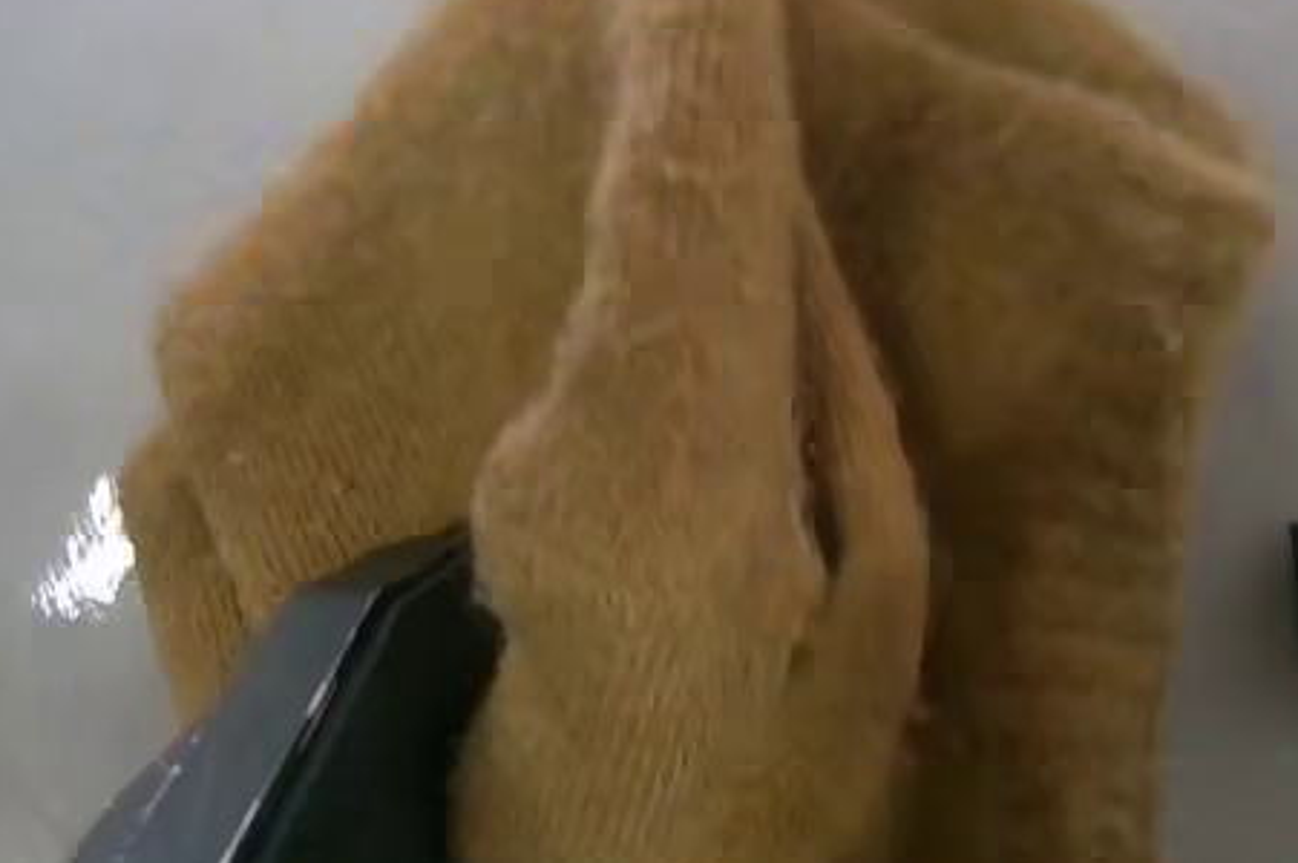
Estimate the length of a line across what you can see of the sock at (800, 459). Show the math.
Real size: about 8.4 cm
Edges: (161, 384), (1190, 505)
Size in pixels = sqrt((1190 - 161)^2 + (505 - 384)^2) = 1036 px
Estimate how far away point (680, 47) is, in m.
0.071
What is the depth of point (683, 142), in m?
0.070
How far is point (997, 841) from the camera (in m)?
0.081
